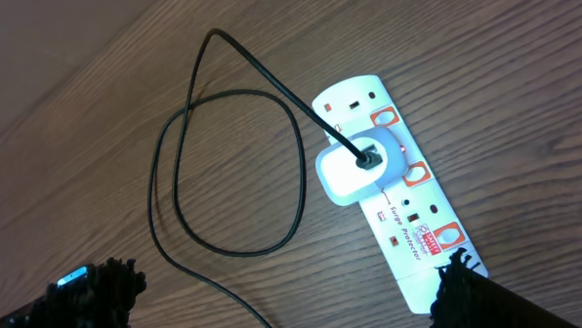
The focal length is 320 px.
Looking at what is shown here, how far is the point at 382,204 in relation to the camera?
10.51 inches

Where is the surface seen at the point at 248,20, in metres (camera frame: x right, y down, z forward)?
(-0.050, -0.169, 0.370)

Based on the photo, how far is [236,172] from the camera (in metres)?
0.358

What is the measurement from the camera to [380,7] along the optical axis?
0.309 meters

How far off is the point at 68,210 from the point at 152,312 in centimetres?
21.5

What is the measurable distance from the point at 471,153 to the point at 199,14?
0.352 meters

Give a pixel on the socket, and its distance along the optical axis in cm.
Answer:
(399,197), 26.2 cm

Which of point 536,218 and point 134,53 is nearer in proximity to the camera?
point 536,218

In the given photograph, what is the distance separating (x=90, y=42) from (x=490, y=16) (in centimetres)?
50.7

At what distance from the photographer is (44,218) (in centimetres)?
49.2

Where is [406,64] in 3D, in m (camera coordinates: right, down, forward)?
(0.108, -0.092, 0.294)

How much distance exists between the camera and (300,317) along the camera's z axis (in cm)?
31.3

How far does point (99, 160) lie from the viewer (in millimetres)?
452

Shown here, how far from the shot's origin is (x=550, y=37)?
0.826 ft

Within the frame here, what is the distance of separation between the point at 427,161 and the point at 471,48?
0.105 meters

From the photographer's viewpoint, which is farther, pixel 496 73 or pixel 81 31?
pixel 81 31

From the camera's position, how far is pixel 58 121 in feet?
1.640
